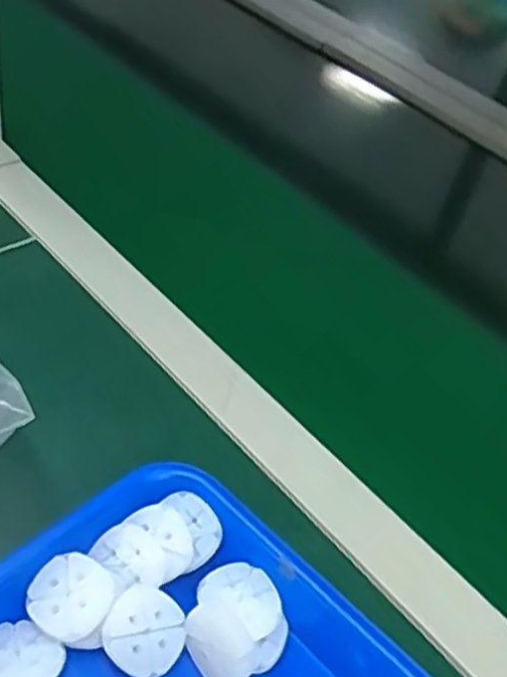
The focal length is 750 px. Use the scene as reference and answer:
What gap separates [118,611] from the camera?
0.30 meters

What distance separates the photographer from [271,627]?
32.4 cm

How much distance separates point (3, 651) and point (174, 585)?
0.268 ft

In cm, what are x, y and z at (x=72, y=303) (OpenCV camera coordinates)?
(-12.7, -2.4, 51.4)

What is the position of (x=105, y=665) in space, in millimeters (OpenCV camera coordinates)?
(-62, 137, 299)

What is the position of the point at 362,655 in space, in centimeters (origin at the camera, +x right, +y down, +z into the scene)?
(4.9, 14.4, 33.5)

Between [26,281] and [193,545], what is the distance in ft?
0.83

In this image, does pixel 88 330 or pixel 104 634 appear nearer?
pixel 104 634

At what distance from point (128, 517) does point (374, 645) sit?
12.6 centimetres

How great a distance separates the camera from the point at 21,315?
506 millimetres

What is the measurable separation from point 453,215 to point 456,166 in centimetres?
11.1

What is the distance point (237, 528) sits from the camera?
0.35 metres

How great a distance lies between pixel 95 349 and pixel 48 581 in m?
0.23

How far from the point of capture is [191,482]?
355 millimetres

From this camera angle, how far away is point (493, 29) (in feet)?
6.13

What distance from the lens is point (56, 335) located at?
20.11 inches

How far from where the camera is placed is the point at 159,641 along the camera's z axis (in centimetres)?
30.6

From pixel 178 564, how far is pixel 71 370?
21.6 centimetres

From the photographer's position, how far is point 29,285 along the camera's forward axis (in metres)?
0.51
